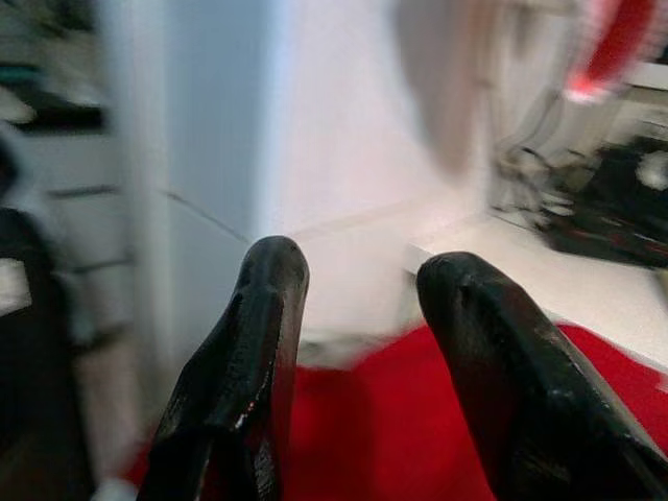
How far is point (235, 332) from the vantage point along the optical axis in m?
0.07

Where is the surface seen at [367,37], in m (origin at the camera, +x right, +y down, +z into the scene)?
(0.022, -0.128, 0.258)

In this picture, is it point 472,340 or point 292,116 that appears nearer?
point 472,340

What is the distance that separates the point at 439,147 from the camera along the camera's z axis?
14.78 inches

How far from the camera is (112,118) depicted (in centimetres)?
33.4

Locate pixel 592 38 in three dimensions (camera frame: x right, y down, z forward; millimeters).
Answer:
(153, -122, 246)

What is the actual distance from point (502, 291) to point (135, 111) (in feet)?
1.09

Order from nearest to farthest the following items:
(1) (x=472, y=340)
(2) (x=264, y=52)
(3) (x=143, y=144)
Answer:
(1) (x=472, y=340) → (2) (x=264, y=52) → (3) (x=143, y=144)

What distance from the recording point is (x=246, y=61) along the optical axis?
252 millimetres

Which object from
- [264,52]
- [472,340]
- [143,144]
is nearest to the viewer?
[472,340]

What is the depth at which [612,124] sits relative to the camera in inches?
29.16

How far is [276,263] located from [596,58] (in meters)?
0.27

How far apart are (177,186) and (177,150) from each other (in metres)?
0.03

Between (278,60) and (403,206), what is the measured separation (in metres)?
0.18

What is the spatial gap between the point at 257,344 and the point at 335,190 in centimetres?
24.1

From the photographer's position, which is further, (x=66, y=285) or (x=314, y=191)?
(x=66, y=285)

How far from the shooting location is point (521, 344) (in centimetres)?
6.3

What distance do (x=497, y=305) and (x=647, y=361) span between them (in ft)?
1.15

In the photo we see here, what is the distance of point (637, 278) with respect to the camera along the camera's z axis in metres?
0.47

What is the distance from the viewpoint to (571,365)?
0.197 feet

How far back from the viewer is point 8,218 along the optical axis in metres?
0.33

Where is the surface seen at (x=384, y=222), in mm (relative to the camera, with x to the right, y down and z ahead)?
(45, -19, 361)

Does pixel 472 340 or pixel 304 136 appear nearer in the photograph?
pixel 472 340
